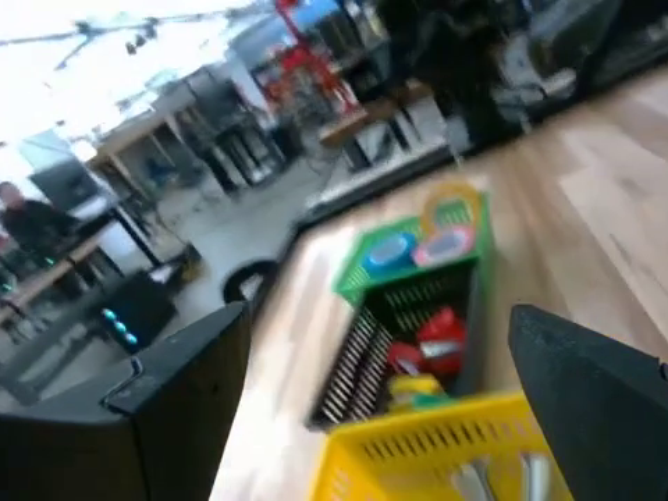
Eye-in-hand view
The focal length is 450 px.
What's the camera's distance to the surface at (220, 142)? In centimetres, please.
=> approx. 442.2cm
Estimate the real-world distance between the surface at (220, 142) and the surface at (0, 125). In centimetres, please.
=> approx. 172.8cm
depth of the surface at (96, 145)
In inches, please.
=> approx. 158.1in
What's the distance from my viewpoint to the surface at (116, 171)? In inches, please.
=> approx. 162.9in
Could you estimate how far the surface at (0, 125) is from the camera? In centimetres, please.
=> approx. 350.7cm
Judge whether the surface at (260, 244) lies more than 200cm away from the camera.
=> yes
